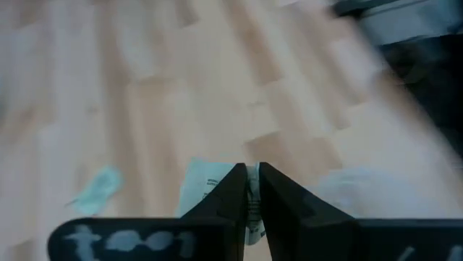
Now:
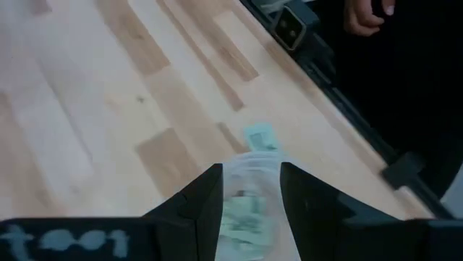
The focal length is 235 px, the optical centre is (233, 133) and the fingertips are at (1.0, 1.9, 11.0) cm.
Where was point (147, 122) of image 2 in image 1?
[257, 124]
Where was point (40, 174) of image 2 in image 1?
[171, 146]
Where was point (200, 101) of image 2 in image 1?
[305, 115]
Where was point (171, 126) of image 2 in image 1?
[278, 131]
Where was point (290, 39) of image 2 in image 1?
[403, 73]
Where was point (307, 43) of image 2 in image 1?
[425, 79]
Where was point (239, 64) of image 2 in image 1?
[346, 90]
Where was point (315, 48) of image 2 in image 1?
[434, 86]
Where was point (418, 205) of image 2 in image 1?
out of view
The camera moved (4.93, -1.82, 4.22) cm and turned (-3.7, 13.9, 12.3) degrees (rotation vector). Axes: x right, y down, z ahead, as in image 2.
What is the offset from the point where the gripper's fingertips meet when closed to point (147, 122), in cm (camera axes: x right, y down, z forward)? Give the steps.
Match in image 1: (257, 124)
Lens distortion: small
Without the rotation = (257, 124) rotated by (3.7, -13.9, -12.3) degrees = (196, 110)
Shift in x = 196 - 147 = 49 px
Pixels from centre = 196 - 233 = -37 px
Depth = (focal length × move right - pixels from centre × move ahead) / shift = (235 × 4.93 - (-37) × 4.22) / 49 = (1158.55 - (-156.14)) / 49 = 1314.69 / 49 = 26.8 cm
Right of the camera = (x - centre x) × depth / focal length = (147 - 233) × 26.8 / 235 = -9.8 cm
Down from the camera = (y - centre y) × depth / focal length = (122 - 133) × 26.8 / 235 = -1.3 cm
From the fingertips = (right, down, depth) - fingertips = (-9.8, -1.3, 26.8) - (1.0, 1.9, 11.0) = (-10.8, -3.2, 15.8) cm
Between the fingers? no
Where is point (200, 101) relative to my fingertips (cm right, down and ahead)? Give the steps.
Match in image 1: (305, 115)
Lens distortion: small
Without the rotation = (305, 115) rotated by (3.7, -13.9, -12.3) degrees = (240, 92)
Shift in x = 240 - 200 = 40 px
Pixels from centre = 240 - 233 = 7 px
Depth = (focal length × move right - pixels from centre × move ahead) / shift = (235 × 4.93 - 7 × 4.22) / 40 = (1158.55 - 29.54) / 40 = 1129.01 / 40 = 28.2 cm
Right of the camera = (x - centre x) × depth / focal length = (200 - 233) × 28.2 / 235 = -4.0 cm
Down from the camera = (y - centre y) × depth / focal length = (101 - 133) × 28.2 / 235 = -3.8 cm
From the fingertips = (right, down, depth) - fingertips = (-4.0, -3.8, 28.2) - (1.0, 1.9, 11.0) = (-5.0, -5.7, 17.2) cm
Between the fingers? no
